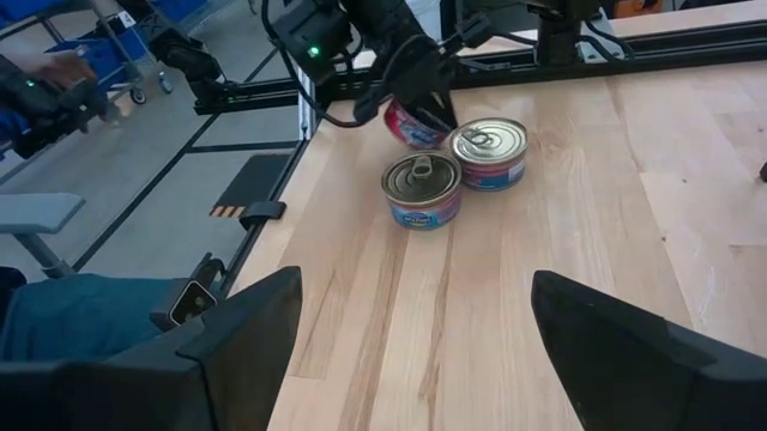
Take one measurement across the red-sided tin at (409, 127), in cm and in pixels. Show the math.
Actual size ≈ 7.7 cm
Edge pixels: (385, 114), (440, 144)
Size in pixels = √((440 − 385)² + (144 − 114)²) = 63 px
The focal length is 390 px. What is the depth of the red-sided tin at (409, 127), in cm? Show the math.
Depth = focal length × actual size ÷ size in pixels = 390 × 7.7 ÷ 63 = 47.7 cm
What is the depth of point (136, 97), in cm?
323.3
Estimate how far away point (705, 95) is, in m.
0.469
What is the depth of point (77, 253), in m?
1.910
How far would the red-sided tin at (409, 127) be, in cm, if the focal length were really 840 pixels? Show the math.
Depth = focal length × actual size ÷ size in pixels = 840 × 7.7 ÷ 63 = 102.7 cm
